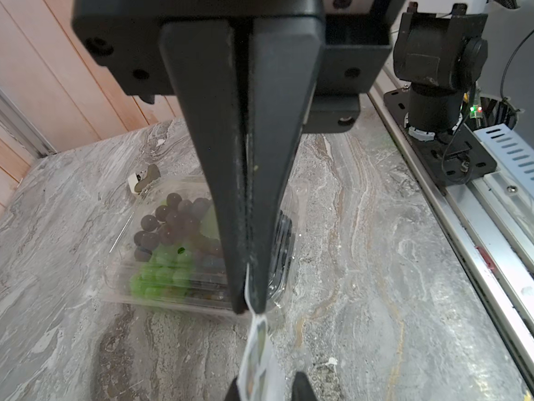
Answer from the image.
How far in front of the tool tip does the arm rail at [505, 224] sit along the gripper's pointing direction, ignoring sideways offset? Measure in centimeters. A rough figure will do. 21 centimeters
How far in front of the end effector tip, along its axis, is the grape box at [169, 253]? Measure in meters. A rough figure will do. 0.21 meters
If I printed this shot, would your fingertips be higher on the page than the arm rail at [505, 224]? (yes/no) no
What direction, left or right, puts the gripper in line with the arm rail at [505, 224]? right
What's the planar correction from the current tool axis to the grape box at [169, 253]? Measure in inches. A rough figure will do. 4 inches to the left, then 4 inches down
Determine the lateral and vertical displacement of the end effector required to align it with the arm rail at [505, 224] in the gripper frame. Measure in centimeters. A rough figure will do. 24 centimeters to the right, then 7 centimeters down
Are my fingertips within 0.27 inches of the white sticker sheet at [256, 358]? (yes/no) no
